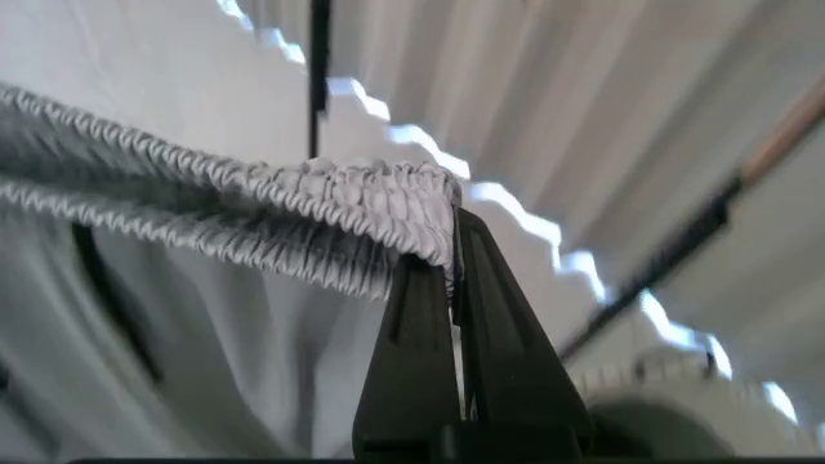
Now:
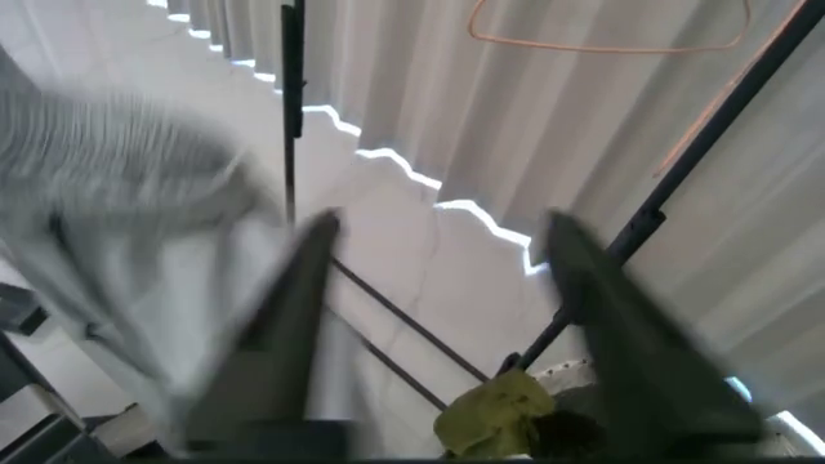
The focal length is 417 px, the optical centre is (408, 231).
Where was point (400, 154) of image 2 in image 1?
[428, 132]
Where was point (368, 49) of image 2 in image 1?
[400, 21]
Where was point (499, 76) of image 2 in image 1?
[540, 53]
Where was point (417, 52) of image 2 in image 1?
[452, 25]
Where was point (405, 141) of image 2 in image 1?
[435, 120]
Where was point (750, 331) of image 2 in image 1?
[800, 343]
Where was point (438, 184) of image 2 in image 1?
[467, 165]
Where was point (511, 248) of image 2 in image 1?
[540, 237]
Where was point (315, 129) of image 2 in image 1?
[342, 104]
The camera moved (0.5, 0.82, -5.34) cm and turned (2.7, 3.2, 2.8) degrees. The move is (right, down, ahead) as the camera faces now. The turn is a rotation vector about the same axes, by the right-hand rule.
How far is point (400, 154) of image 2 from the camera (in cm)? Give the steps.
Match in image 1: (428, 132)
Lens distortion: small
Corrected for the turn = (428, 132) rotated by (-2.7, -3.2, -2.8) degrees = (400, 152)
Parallax in y = 152 - 154 = -2 px, too small to triangulate
Depth ≈ 170.2 cm
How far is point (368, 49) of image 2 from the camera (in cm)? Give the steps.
Match in image 1: (400, 21)
Lens distortion: small
Corrected for the turn = (400, 21) rotated by (-2.7, -3.2, -2.8) degrees = (367, 46)
Parallax in y = 46 - 49 = -3 px, too small to triangulate
Depth ≈ 150.3 cm
